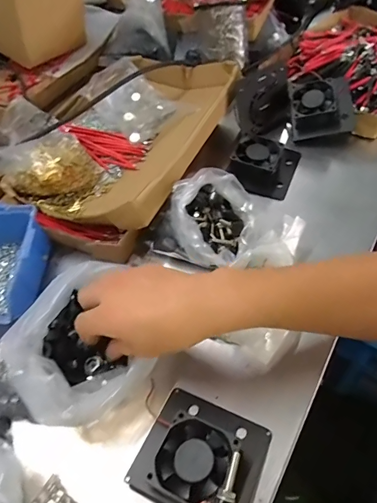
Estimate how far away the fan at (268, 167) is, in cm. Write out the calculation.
Opposite edges: (231, 155), (292, 179)
True span ~ 8.9 cm
Apparent span = sqrt((292 - 231)**2 + (179 - 155)**2) = 66 px
Focal length ~ 390 px
Depth = focal length * true span / apparent span = 390 * 8.9 / 66 = 52.6 cm
